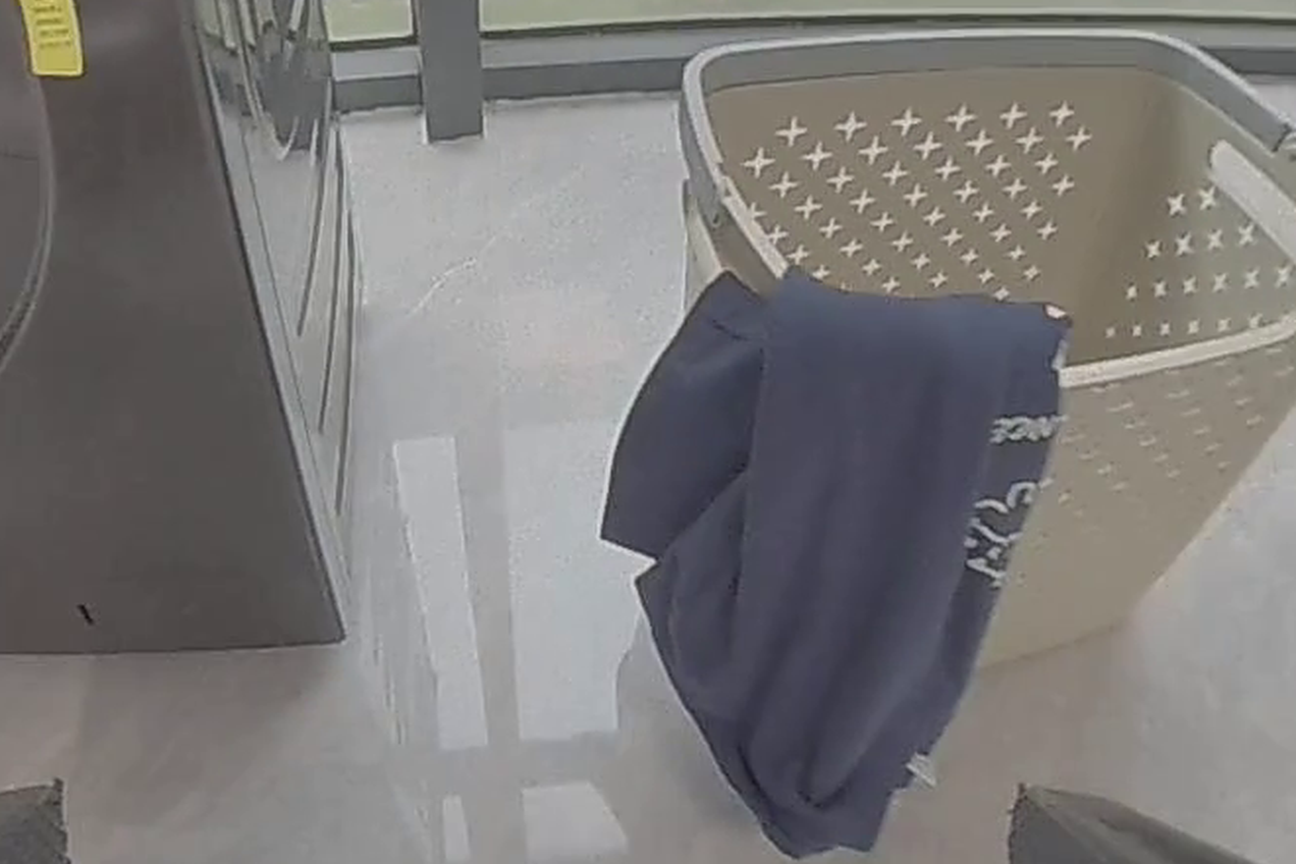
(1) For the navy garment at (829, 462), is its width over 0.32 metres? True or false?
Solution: false
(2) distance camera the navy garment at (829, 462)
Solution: Roughly 40.9 centimetres from the viewpoint.
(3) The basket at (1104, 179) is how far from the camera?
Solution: Roughly 66.0 centimetres from the viewpoint.
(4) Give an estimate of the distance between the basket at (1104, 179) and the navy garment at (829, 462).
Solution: Roughly 41.1 centimetres in a straight line.
